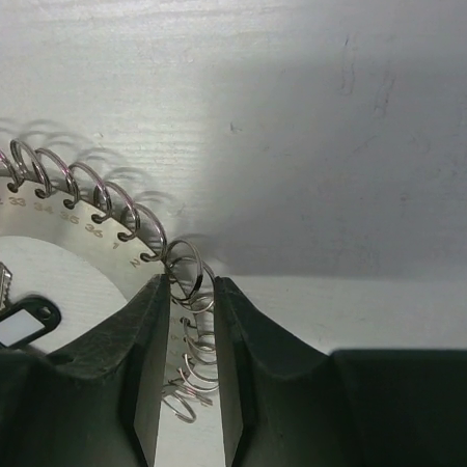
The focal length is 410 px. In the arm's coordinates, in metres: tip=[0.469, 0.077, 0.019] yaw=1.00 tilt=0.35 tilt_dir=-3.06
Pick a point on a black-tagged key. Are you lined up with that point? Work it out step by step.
Black-tagged key: at (31, 318)
Spot straight below the gripper: (197, 265)
Offset right in the image ~ -0.079 m
Offset up in the image ~ -0.044 m
Image right, in the arm's axes = (cos(yaw), sin(yaw)) = (cos(1.00), sin(1.00)) = (0.540, 0.841)
Image up, in the arm's axes = (-sin(yaw), cos(yaw)) = (-0.841, 0.540)
Move = offset right * image right + offset up * image up = -0.079 * (0.540, 0.841) + (-0.044) * (-0.841, 0.540) = (-0.006, -0.090) m
Target = tip + move = (0.469, 0.077) + (-0.006, -0.090) = (0.463, -0.013) m
Distance to move = sqrt((-0.006)**2 + (-0.090)**2) = 0.090 m
Lined up (within 0.02 m)? 0.090 >= 0.02, so no
